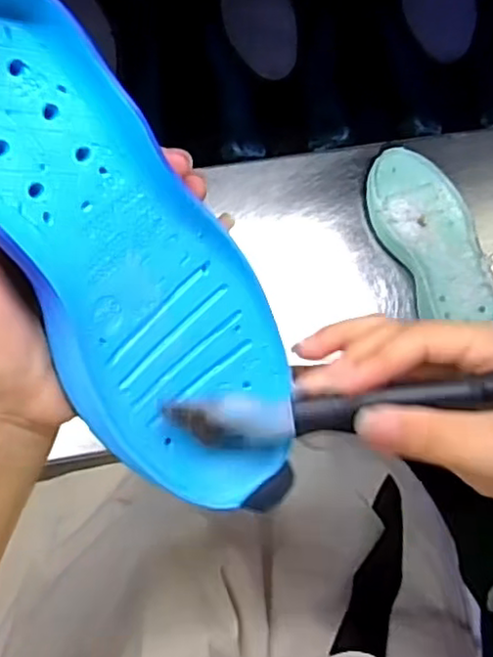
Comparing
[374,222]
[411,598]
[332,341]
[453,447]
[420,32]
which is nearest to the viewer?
[453,447]

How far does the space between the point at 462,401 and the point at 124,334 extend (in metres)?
0.14

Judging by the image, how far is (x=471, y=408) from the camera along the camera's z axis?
26.4cm

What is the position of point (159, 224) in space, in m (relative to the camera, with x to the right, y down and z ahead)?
(-0.036, -0.043, 0.266)

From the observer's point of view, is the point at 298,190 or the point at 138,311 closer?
the point at 138,311

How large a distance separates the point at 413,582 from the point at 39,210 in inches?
15.78

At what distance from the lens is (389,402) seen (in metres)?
0.27

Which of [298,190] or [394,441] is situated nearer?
[394,441]

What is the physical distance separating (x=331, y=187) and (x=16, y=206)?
413 millimetres

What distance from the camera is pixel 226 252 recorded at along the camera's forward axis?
282 mm

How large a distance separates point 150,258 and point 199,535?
247 millimetres

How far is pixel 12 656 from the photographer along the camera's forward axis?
50.7 centimetres

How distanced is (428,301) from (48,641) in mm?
387

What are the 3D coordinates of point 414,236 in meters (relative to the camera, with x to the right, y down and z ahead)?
(0.148, -0.084, 0.581)

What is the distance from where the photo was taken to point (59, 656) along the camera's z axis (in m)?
0.47

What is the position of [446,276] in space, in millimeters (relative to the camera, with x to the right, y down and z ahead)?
(175, -49, 583)

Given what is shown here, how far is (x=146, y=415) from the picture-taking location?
28.1 cm

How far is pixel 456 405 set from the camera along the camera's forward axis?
26.5 cm

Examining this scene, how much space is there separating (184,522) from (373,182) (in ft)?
1.08

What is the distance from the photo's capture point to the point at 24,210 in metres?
0.23

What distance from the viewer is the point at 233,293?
0.29m

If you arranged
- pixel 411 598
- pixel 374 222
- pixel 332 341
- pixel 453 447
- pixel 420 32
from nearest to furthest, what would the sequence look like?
1. pixel 453 447
2. pixel 332 341
3. pixel 411 598
4. pixel 374 222
5. pixel 420 32

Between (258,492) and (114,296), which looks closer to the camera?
(114,296)
